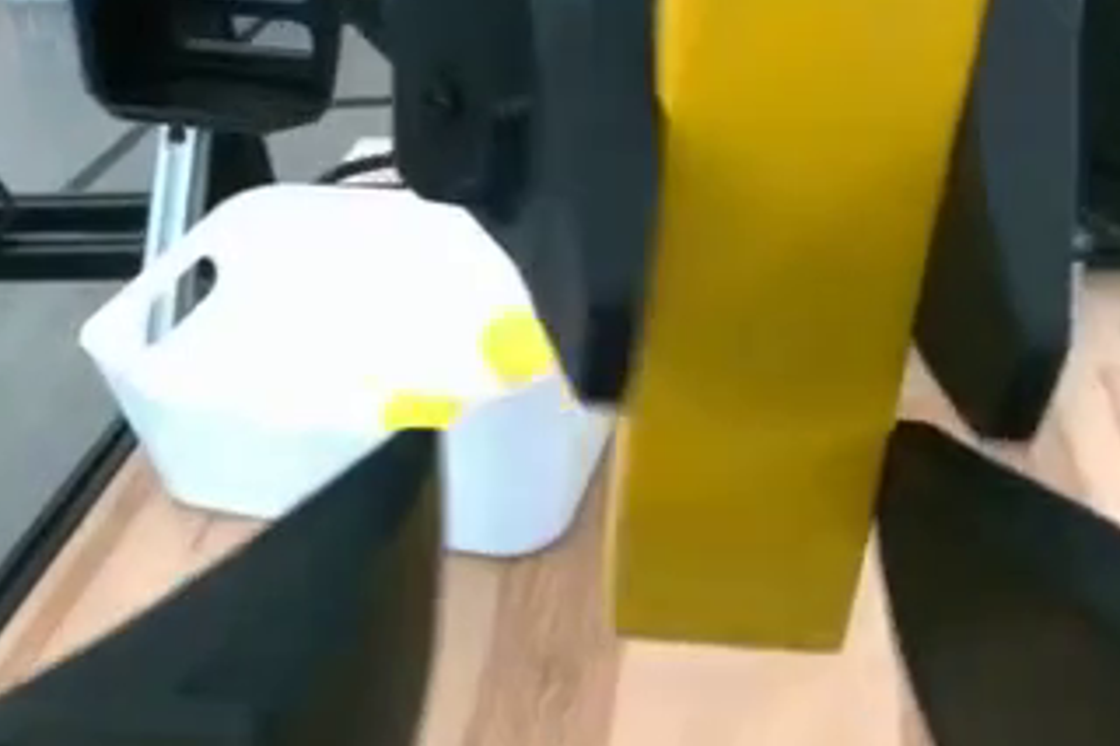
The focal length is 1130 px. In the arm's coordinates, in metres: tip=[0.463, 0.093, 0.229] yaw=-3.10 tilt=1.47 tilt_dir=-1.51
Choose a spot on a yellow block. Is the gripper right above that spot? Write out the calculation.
Yellow block: at (799, 246)
Going straight down, the gripper lands at: (658, 478)
Offset right in the image: about 0.014 m
Offset up in the image: about -0.004 m
Image right, in the arm's axes = (cos(yaw), sin(yaw)) = (cos(-3.10), sin(-3.10)) = (-0.999, -0.042)
Image up, in the arm's axes = (-sin(yaw), cos(yaw)) = (0.042, -0.999)
Move = offset right * image right + offset up * image up = 0.014 * (-0.999, -0.042) + (-0.004) * (0.042, -0.999) = (-0.014, 0.003) m
Target = tip + move = (0.463, 0.093) + (-0.014, 0.003) = (0.449, 0.096) m
Length of the move = sqrt((-0.014)^2 + 0.003^2) = 0.014 m
Lined up (within 0.02 m)? 0.014 < 0.02, so yes
